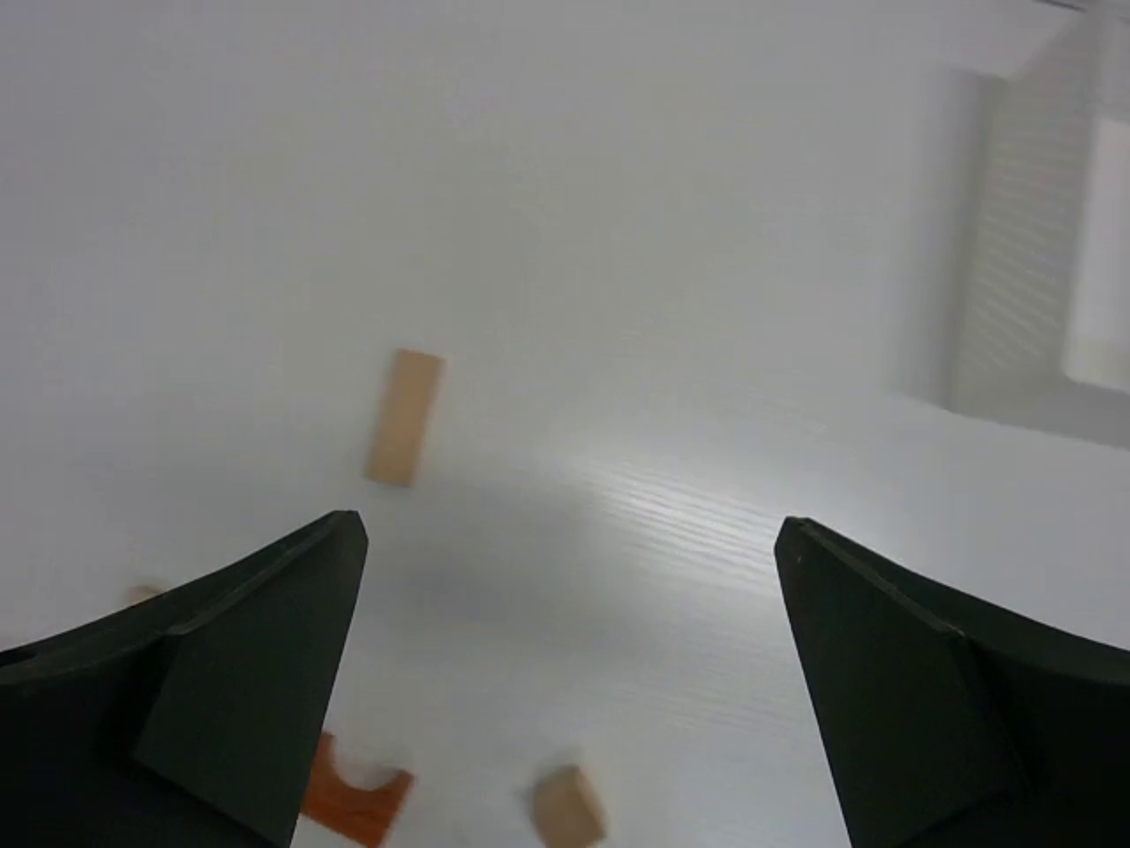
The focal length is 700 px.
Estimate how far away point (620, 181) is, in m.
0.417
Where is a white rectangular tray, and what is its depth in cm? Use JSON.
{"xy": [1042, 265], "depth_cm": 37.0}
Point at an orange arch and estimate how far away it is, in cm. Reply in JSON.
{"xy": [352, 795], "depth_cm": 36.4}
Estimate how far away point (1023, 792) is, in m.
0.068
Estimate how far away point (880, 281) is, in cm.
40.8
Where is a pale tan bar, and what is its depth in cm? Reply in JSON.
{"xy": [403, 416], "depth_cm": 39.5}
